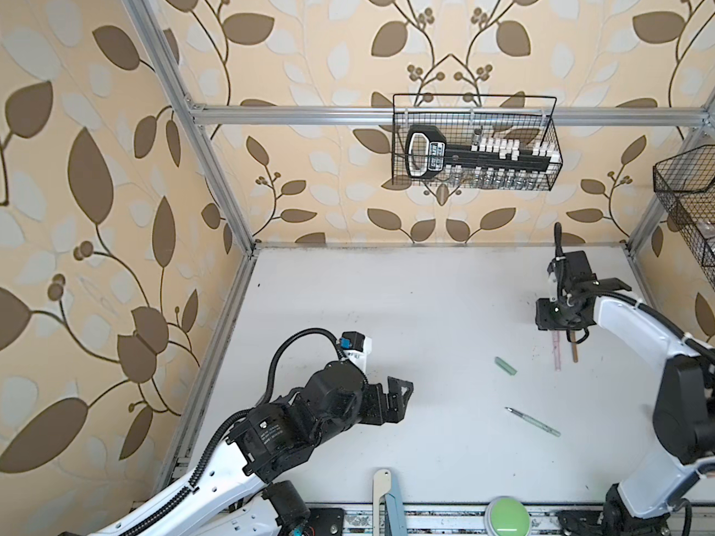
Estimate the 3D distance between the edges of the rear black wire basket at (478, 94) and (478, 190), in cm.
22.8
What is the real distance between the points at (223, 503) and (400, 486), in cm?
42.4
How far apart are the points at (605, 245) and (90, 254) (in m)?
1.257
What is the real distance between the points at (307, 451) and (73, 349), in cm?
45.0
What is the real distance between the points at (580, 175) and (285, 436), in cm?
94.5
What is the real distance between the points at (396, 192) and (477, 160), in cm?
32.3
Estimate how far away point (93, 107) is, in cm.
68.7
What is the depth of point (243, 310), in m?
1.100
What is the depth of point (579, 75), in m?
0.877
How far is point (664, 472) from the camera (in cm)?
55.6
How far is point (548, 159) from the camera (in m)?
0.844
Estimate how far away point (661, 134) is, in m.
0.985
